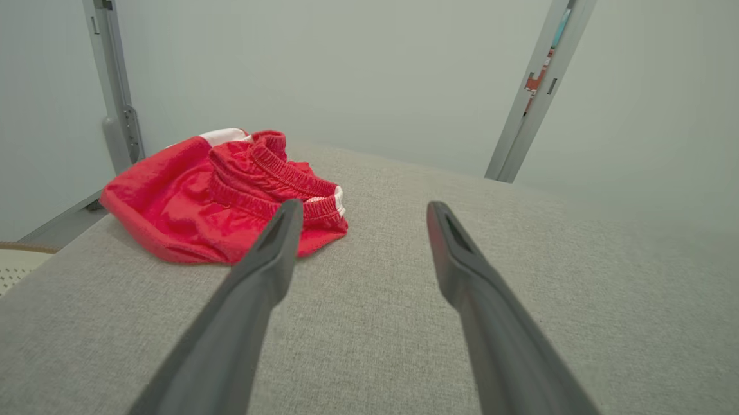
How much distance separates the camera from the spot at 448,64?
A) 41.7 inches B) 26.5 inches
B) 26.5 inches

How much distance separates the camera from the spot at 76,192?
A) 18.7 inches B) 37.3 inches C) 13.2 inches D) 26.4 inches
D) 26.4 inches

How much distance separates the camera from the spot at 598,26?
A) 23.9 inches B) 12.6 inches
A) 23.9 inches

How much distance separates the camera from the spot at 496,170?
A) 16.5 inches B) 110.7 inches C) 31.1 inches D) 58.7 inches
C) 31.1 inches

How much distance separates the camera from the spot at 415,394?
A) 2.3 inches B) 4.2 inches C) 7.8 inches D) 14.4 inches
C) 7.8 inches

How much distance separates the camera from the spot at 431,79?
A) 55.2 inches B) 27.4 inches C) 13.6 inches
B) 27.4 inches

